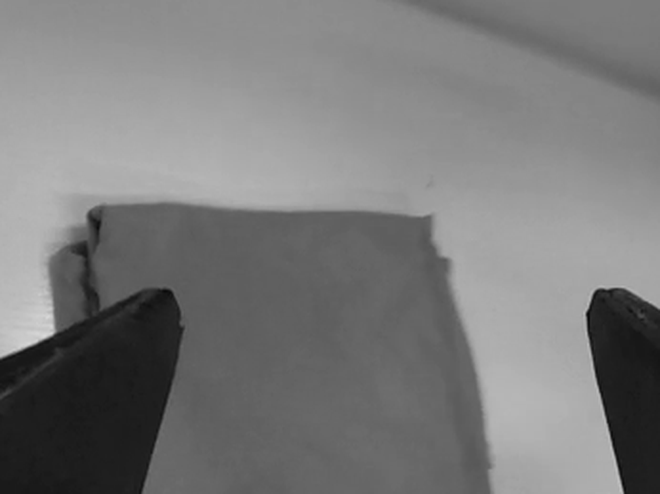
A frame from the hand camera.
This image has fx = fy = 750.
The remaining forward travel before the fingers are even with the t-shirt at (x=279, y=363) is 157 mm.
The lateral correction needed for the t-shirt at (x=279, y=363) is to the left.
